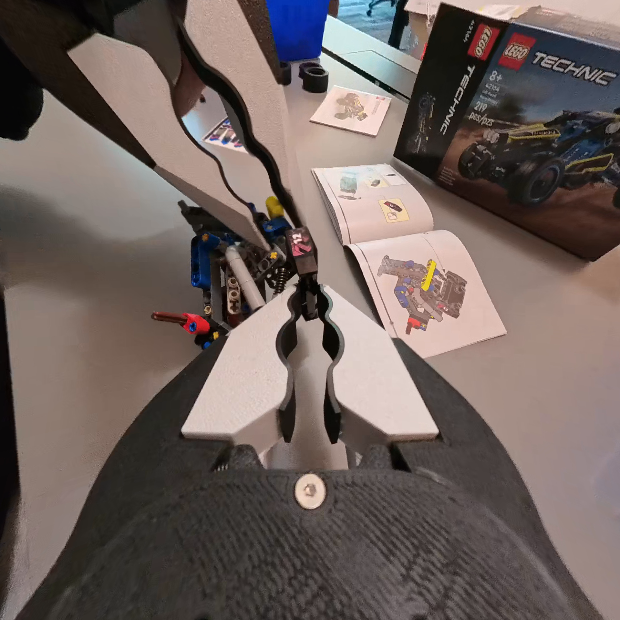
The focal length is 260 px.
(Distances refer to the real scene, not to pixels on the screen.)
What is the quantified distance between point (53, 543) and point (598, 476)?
1.082 feet

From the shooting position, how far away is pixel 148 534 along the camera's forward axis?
0.044m

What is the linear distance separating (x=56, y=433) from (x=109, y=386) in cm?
3.6

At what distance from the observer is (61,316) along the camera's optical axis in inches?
8.15

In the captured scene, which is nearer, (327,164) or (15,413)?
(15,413)

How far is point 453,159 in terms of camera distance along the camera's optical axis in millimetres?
300

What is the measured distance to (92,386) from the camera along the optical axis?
182 millimetres

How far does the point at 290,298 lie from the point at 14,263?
0.919 feet

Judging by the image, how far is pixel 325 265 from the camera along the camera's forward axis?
25.2cm

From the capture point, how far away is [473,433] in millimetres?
64

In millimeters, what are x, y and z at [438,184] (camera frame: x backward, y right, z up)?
(-332, 164, 160)

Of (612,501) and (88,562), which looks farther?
(612,501)

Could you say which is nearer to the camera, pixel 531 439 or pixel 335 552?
pixel 335 552

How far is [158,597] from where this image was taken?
3.8cm

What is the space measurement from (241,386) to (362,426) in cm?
3.5

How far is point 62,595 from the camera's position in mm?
41

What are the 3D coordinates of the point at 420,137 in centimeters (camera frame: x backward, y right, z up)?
(-31.3, 13.3, 20.8)

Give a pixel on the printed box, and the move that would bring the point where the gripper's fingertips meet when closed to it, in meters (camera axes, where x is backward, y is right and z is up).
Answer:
[523, 134], offset (-0.094, 0.202, 0.152)
